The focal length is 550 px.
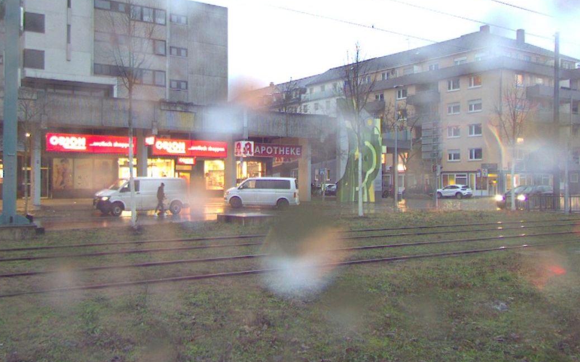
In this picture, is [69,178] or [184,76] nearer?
[69,178]

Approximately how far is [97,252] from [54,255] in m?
0.78

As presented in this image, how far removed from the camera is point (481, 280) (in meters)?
8.13

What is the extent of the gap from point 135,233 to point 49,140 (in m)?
22.4

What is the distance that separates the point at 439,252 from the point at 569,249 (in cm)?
263

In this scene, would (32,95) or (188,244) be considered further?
(32,95)

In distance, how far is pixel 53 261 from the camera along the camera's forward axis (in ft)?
27.4

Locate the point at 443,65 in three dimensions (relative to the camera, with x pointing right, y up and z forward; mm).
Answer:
(18432, 13625, 70507)

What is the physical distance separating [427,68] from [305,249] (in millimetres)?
65939

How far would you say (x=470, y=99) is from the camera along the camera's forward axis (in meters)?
68.6

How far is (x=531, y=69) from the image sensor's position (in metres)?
70.0

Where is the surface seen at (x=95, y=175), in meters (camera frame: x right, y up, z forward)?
(-14.75, 0.37, 39.92)

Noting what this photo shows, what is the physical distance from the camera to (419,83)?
75.6 metres

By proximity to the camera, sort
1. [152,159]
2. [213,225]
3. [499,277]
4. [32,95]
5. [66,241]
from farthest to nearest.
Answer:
1. [152,159]
2. [32,95]
3. [213,225]
4. [66,241]
5. [499,277]

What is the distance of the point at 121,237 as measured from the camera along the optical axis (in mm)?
12127

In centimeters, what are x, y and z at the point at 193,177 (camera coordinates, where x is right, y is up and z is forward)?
(-811, 28, 4535)

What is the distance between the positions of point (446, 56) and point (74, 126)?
1966 inches

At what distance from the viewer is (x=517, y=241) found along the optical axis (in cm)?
1253

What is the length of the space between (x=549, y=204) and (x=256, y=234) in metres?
21.7

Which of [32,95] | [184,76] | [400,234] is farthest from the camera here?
[184,76]

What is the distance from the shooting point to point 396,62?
256 feet

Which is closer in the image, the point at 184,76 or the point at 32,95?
the point at 32,95

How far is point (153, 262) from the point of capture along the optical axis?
8.59 m
